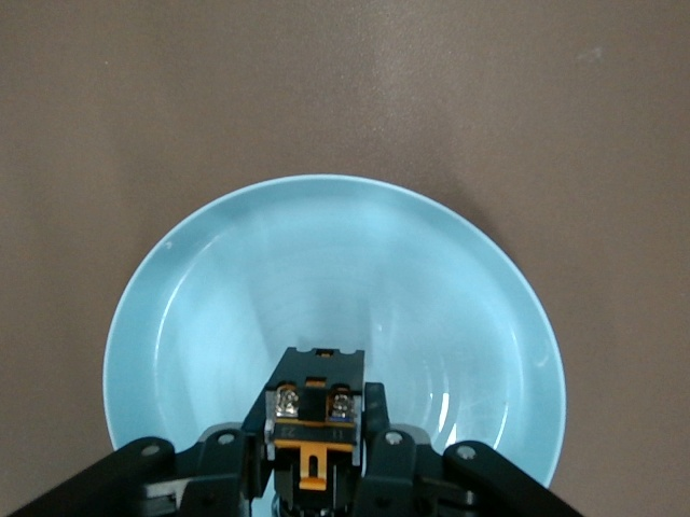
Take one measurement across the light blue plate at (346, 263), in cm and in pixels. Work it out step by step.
Physical size ≈ 17.2 cm
Edge pixels: (119, 301), (554, 339)
Size in the image = √((554 - 119)² + (339 - 301)²) = 437 px
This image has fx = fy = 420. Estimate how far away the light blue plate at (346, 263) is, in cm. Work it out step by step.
Depth = focal length × physical size / size in the image = 420 × 17.2 / 437 = 16.5 cm
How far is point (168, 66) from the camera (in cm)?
17.3
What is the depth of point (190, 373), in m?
0.186
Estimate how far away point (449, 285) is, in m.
0.172
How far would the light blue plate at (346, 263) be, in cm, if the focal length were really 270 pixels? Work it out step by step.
Depth = focal length × physical size / size in the image = 270 × 17.2 / 437 = 10.6 cm
